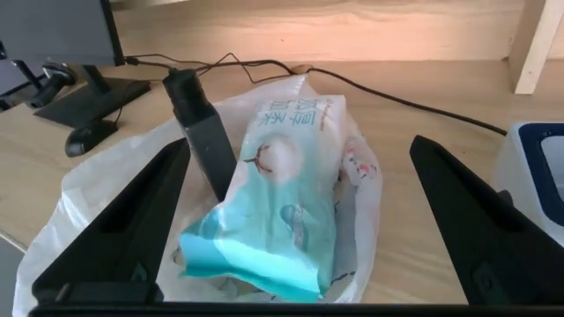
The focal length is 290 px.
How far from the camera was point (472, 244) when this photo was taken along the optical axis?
0.09 m

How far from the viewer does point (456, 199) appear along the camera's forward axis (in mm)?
94

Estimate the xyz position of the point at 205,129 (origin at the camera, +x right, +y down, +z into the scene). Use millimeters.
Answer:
(-51, -21, 198)

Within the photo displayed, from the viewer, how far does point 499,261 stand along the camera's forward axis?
0.07 metres

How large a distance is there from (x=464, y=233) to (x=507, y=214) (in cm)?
1.3

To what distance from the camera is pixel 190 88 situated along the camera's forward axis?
0.19 metres

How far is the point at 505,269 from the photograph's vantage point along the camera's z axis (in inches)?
2.87

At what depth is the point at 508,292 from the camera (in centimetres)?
7.2

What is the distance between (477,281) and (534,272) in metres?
0.02

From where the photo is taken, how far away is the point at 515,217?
8.0 centimetres

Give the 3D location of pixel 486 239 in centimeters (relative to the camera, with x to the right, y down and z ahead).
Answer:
(5.7, 2.2, 8.0)

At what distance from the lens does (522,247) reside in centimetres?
7.2

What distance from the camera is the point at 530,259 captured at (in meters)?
0.07

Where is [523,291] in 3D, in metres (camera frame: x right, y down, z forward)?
(0.057, 0.031, 0.068)
